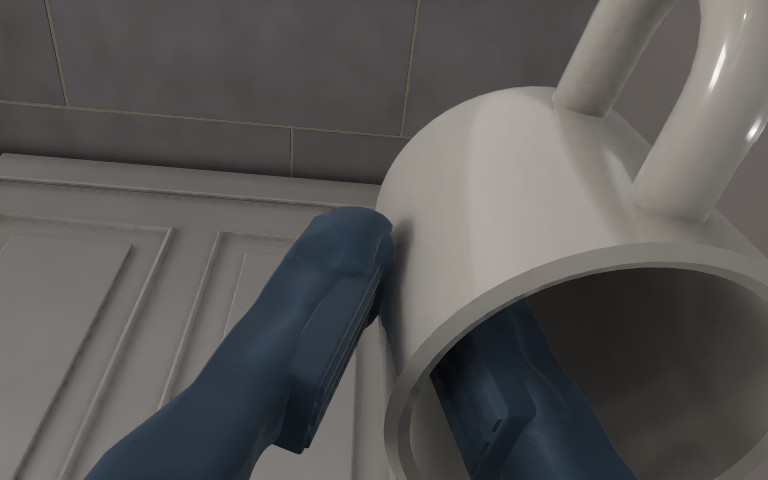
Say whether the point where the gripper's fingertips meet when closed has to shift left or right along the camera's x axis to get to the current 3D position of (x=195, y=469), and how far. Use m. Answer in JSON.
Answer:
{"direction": "left", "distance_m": 0.023}

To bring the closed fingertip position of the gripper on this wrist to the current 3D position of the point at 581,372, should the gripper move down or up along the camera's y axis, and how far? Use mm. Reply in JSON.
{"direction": "down", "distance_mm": 25}

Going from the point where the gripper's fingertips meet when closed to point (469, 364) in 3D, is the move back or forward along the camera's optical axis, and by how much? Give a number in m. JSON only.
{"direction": "back", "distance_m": 0.026}

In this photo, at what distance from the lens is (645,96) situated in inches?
38.43

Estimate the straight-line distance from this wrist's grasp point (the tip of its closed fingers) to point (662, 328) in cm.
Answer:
5.9

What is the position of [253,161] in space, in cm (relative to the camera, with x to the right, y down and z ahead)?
(-25.1, -15.1, 124.7)

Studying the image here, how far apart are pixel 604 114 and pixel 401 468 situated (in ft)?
0.240

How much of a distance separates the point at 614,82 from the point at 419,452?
0.240ft

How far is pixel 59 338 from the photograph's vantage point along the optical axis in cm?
87.3

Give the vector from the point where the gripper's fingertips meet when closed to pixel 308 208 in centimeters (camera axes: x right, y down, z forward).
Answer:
(-14.2, -6.3, 107.0)

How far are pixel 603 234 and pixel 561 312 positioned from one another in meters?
0.079

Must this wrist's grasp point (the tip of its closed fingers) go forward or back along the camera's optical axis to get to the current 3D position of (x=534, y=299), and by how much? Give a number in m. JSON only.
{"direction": "forward", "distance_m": 0.038}

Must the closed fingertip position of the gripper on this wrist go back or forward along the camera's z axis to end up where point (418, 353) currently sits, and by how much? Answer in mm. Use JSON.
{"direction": "back", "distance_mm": 33}

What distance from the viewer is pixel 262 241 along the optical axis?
1099 millimetres

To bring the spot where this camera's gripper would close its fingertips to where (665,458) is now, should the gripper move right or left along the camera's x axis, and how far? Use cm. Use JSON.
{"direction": "right", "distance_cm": 5.0}

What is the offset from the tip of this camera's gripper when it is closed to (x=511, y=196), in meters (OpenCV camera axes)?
(0.017, -0.011, -0.025)

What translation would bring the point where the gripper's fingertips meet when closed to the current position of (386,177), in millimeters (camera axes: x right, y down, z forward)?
(-2, -18, 16)

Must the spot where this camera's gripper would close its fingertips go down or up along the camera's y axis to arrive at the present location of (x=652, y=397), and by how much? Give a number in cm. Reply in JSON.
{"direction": "down", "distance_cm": 2.7}

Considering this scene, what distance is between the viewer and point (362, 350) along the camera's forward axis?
921 millimetres

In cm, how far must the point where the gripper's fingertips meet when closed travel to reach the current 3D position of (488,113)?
3.3
